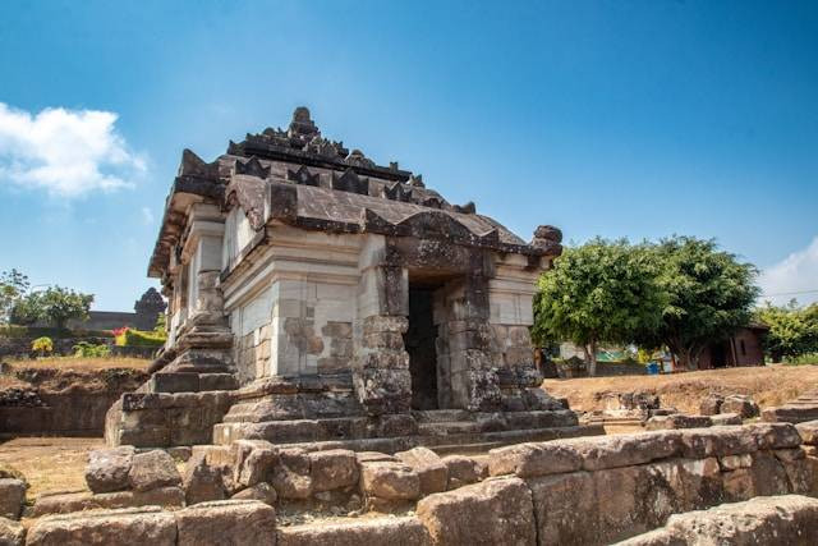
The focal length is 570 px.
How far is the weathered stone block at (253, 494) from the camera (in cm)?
417.4
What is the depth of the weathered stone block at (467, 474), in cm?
467.2
